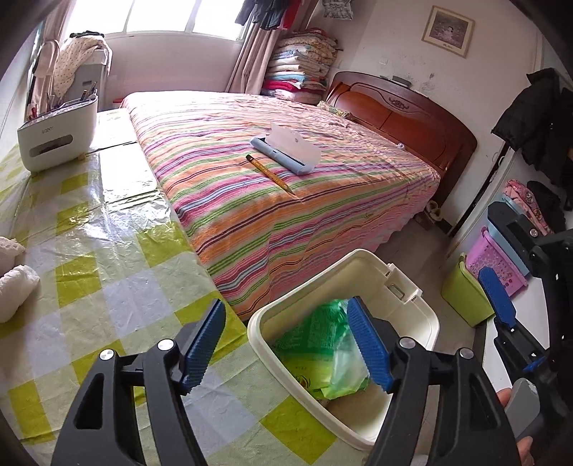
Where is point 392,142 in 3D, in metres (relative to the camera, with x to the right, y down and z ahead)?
(0.979, -0.936, 1.716)

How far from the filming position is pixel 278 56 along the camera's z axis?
6.468 ft

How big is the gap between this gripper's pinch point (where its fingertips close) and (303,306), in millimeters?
112

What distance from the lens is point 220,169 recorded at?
0.36 metres

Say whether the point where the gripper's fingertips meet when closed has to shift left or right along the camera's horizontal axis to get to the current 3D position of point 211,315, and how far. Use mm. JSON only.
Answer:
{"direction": "left", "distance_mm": 36}

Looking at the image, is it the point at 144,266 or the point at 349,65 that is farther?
the point at 349,65

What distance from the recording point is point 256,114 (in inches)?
31.71

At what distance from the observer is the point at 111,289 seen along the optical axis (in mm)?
154

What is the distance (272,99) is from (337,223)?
147.1 cm

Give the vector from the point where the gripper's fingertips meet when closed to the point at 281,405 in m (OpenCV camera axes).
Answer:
(-0.004, 0.088, 0.003)

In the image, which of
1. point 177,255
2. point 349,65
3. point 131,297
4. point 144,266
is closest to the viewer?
point 131,297

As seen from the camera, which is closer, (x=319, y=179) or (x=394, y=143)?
(x=319, y=179)

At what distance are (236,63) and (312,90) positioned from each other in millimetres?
1028

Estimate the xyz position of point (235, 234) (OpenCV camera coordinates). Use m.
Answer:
(-0.068, -0.012, 0.287)

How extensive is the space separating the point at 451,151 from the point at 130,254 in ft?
7.08

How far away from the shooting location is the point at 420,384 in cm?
5.0

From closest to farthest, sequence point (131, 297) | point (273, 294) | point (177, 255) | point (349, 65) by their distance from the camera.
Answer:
point (131, 297) → point (177, 255) → point (273, 294) → point (349, 65)

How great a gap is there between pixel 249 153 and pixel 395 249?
109.4 centimetres

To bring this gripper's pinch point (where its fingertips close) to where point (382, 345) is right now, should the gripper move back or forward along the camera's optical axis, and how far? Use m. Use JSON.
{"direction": "back", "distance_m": 0.054}

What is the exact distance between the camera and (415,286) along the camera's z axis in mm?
277

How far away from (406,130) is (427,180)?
87.7 centimetres

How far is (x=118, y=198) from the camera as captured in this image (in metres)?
0.24

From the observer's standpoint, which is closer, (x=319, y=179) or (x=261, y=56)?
(x=319, y=179)

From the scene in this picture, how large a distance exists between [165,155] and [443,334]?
130.2 cm

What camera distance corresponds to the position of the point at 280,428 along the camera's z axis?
0.391 feet

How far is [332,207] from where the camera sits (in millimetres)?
436

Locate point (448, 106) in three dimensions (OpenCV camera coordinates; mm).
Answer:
(1512, -1278, 1321)
